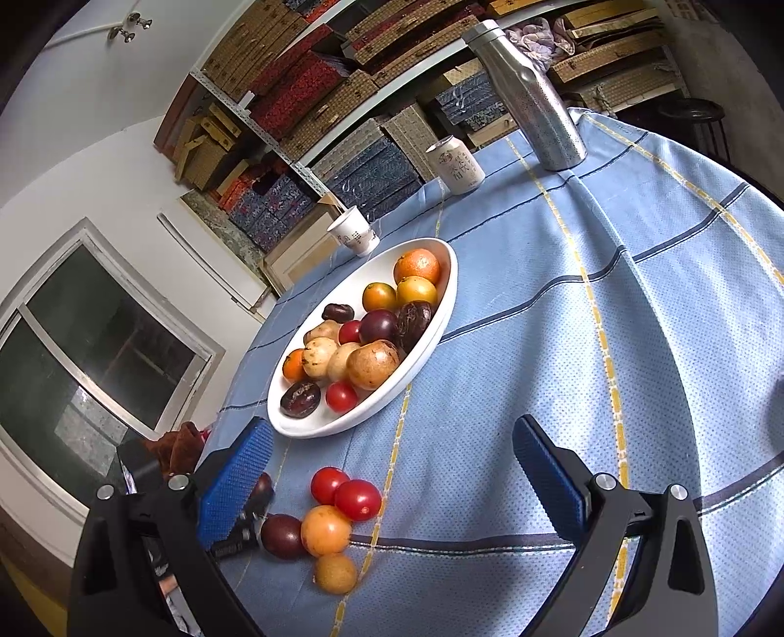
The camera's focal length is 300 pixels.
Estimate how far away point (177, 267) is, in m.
1.29
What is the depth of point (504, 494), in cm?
13.0
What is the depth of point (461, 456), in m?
0.17
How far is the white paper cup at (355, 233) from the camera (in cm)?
56.4
